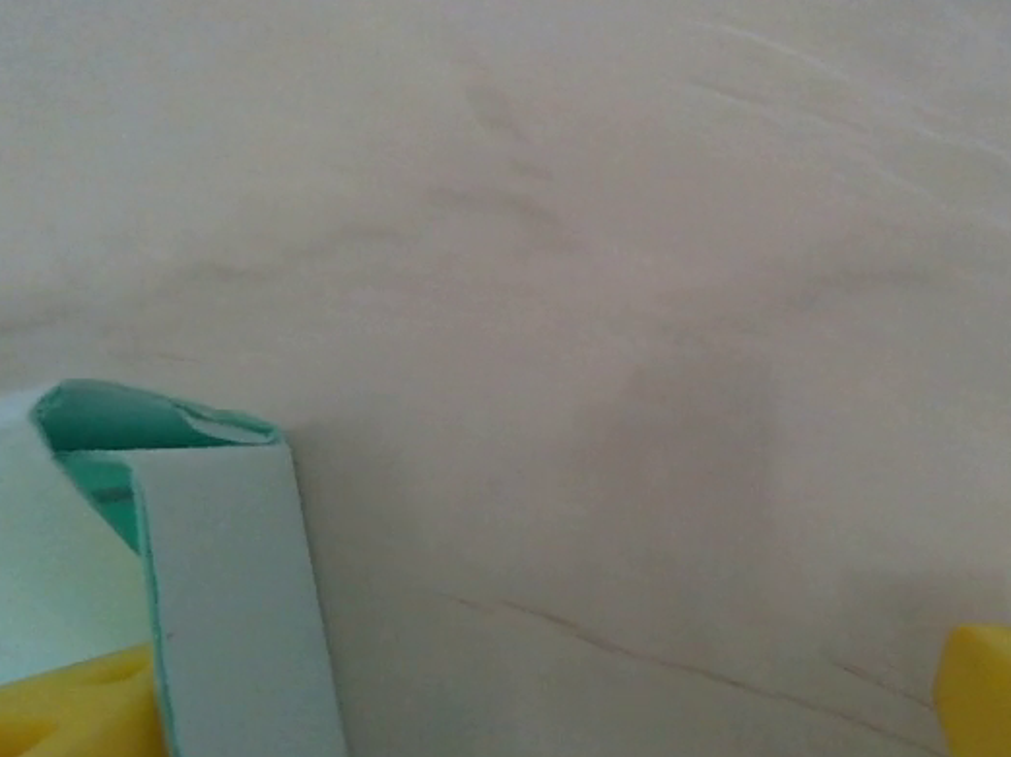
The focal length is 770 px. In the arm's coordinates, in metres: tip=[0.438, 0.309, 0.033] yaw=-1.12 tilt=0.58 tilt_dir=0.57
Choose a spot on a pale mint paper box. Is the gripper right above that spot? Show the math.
Pale mint paper box: pixel (154, 515)
Spot straight below the gripper: (599, 640)
Offset right in the image ≈ -0.043 m
Offset up in the image ≈ 0.020 m
Image right, in the arm's axes = (cos(yaw), sin(yaw)) = (cos(-1.12), sin(-1.12)) = (0.436, -0.900)
Image up, in the arm's axes = (-sin(yaw), cos(yaw)) = (0.900, 0.436)
Move = offset right × image right + offset up × image up = -0.043 × (0.436, -0.900) + 0.020 × (0.900, 0.436) = (-0.001, 0.047) m
Goal = tip + move = (0.438, 0.309) + (-0.001, 0.047) = (0.437, 0.356) m
Distance to move = √((-0.001)² + 0.047²) = 0.047 m
Lined up (within 0.02 m)? 0.047 ≥ 0.02, so no
